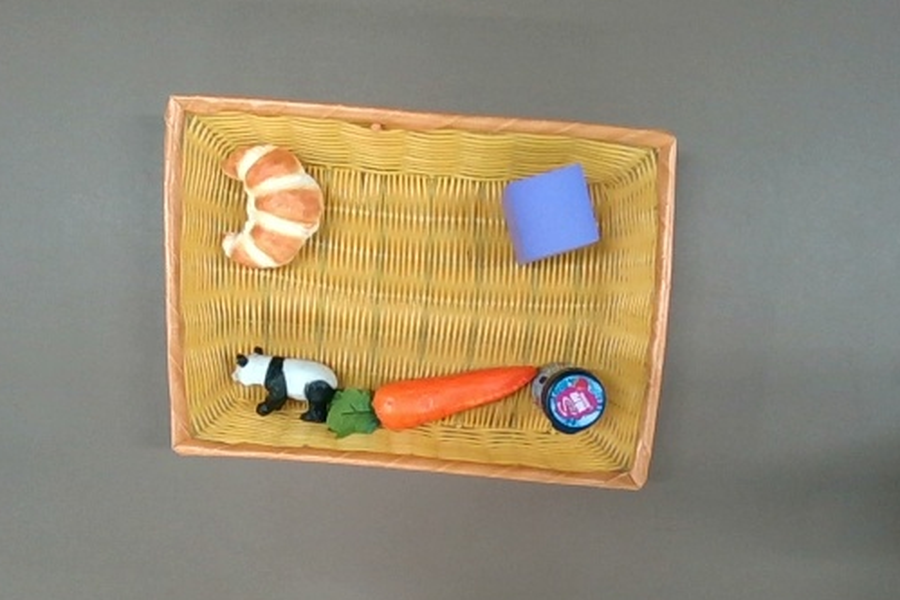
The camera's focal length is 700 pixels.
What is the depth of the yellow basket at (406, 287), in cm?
55.8
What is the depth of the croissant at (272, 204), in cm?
56.0
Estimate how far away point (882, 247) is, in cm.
60.5
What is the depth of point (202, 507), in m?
0.653
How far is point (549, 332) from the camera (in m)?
0.616
